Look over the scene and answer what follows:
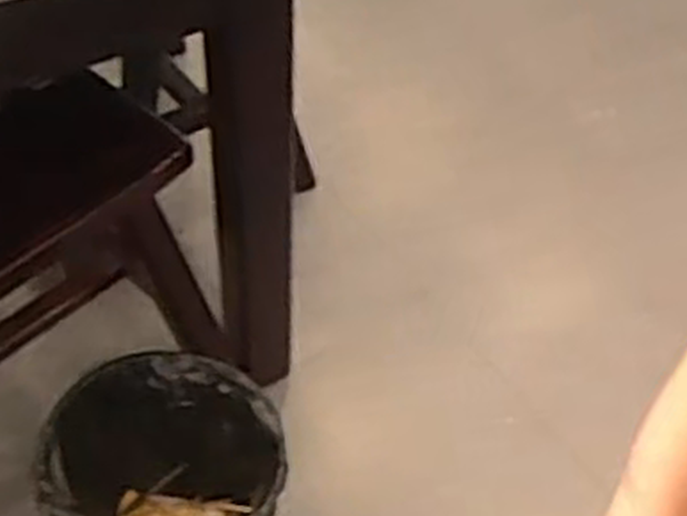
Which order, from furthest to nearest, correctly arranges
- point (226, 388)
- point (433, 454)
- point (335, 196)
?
point (335, 196), point (433, 454), point (226, 388)

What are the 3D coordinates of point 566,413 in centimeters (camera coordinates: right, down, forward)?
(28.3, 19.7, 137.4)

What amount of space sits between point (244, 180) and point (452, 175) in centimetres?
39.0

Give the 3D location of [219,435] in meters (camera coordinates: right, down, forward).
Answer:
(-0.133, 0.190, 1.168)

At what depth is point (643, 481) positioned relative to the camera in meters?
0.469

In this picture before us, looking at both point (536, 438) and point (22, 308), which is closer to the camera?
point (22, 308)

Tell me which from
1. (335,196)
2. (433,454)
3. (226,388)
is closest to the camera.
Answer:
(226,388)

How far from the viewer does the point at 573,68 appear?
67.15 inches

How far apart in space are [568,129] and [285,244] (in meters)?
0.534

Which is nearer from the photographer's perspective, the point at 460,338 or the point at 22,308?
the point at 22,308

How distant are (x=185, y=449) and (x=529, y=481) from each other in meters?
0.424

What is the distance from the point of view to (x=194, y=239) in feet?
5.044

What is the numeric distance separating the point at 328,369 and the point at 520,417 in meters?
0.252

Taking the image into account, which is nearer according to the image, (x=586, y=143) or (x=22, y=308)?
(x=22, y=308)

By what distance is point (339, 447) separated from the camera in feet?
4.418

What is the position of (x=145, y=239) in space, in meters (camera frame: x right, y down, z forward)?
(-0.215, -0.021, 1.167)

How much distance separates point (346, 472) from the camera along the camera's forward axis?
132.6 cm

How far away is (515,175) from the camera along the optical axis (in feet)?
5.535

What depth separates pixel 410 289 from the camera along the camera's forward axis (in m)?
1.457

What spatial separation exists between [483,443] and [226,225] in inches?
17.15

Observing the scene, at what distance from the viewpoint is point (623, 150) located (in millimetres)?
1615

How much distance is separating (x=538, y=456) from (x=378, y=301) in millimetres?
289

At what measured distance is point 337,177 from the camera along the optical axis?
163.4cm
